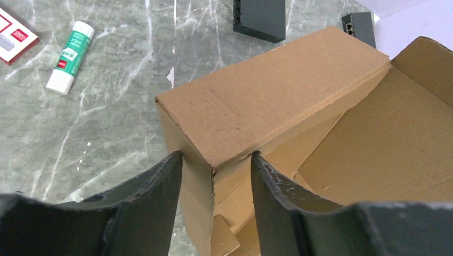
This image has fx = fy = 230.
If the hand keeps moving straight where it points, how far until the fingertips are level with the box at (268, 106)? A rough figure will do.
2 cm
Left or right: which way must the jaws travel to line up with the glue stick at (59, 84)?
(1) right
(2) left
2
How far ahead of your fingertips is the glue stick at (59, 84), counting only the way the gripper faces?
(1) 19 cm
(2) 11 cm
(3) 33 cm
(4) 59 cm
2
